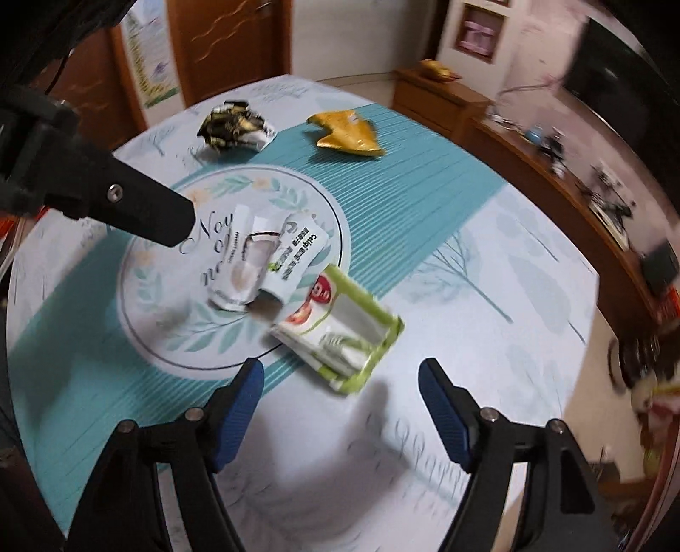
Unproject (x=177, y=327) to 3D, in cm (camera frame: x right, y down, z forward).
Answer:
(-11.3, 2.4, 15.4)

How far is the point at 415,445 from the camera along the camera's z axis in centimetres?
13.2

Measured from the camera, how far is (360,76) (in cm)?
196.6

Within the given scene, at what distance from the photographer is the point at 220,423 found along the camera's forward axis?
0.229 feet

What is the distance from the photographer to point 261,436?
0.130m

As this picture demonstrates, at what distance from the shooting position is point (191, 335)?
153 millimetres

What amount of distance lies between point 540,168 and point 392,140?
122.3 cm

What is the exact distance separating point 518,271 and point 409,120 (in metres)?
0.260

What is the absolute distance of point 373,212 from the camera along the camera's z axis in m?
0.211

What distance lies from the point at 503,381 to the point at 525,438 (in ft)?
0.349

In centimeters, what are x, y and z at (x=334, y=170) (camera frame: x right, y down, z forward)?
(-0.7, -11.9, 23.4)

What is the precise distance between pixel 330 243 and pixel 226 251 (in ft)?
0.249

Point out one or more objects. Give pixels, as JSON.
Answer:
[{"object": "hanging paper chart", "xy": [146, 59]}]

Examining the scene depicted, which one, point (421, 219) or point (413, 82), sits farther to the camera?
point (413, 82)

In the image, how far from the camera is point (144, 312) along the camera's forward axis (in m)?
0.156

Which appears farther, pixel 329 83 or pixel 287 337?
pixel 329 83

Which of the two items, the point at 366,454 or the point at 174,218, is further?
the point at 366,454

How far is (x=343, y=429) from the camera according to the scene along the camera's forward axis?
135 millimetres
